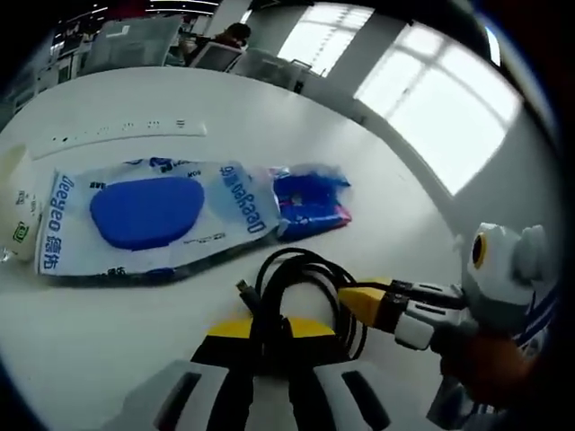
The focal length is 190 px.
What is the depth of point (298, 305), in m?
0.156
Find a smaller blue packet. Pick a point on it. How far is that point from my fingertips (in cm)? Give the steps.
Where the fingertips would meet: pixel (275, 301), depth ≈ 12.4 cm
Smaller blue packet: pixel (310, 199), depth ≈ 22.6 cm
Ahead = object depth - fingertip depth = 22.6 - 12.4 = 10.2 cm
Right of the fingertips ≈ 4.0 cm
Down from the fingertips ≈ -8.4 cm
Total distance = √(ahead² + right² + down²) = √(10.2² + 4.0² + (-8.4)²) = 13.8 cm
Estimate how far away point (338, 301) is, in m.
0.174
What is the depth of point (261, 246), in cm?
17.8
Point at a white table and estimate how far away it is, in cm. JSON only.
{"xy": [180, 99], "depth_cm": 28.7}
